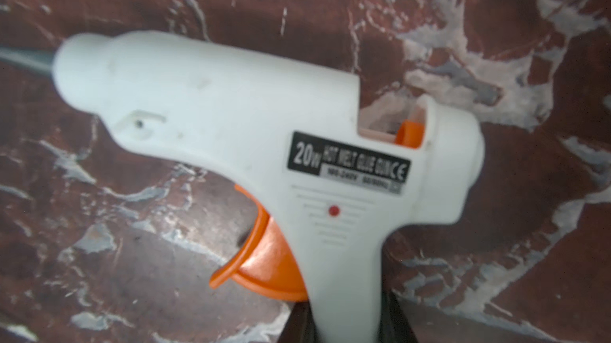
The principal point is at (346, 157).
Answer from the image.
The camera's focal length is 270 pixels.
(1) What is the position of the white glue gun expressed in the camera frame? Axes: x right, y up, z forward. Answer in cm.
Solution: (-2.2, 0.8, 6.2)
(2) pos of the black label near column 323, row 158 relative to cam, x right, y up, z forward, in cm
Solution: (-0.5, -0.1, 6.4)
